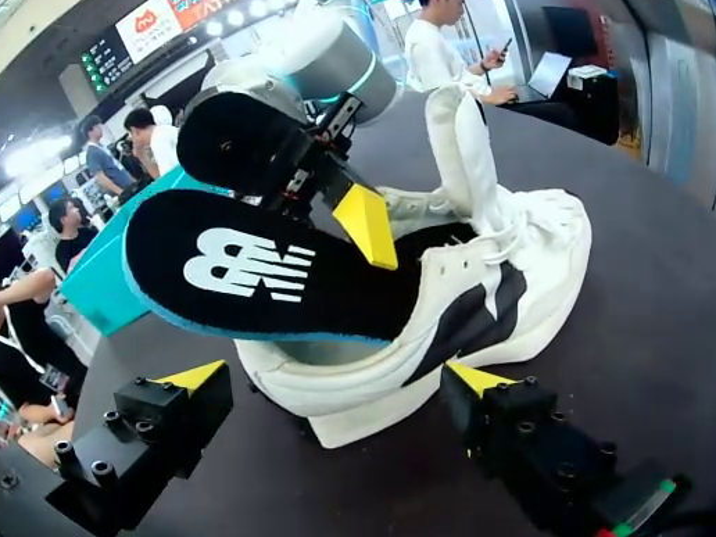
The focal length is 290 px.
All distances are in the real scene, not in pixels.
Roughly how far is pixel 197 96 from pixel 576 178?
0.413m

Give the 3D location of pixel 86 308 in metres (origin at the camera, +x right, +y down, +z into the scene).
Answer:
(-0.484, 0.081, 0.356)

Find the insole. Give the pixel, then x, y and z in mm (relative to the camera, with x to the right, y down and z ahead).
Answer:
[257,269], at (-36, 1, 100)

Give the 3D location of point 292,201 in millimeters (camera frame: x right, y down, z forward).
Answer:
(-43, -44, 187)

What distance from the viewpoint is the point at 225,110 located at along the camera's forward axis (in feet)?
0.480

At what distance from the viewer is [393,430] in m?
0.181

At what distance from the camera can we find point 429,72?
0.944 m

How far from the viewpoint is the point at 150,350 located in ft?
1.089

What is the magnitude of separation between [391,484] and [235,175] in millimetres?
228

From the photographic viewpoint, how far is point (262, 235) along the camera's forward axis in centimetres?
10.7

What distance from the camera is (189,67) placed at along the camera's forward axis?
400.0cm

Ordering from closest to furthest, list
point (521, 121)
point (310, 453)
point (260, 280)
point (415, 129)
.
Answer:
point (260, 280) < point (310, 453) < point (521, 121) < point (415, 129)

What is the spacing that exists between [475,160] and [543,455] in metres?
0.144

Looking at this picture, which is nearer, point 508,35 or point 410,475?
point 410,475

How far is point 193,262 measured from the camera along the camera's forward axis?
0.085 meters

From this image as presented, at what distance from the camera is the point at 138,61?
3371 millimetres

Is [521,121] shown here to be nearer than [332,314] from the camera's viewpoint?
No

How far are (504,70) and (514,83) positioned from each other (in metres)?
0.188
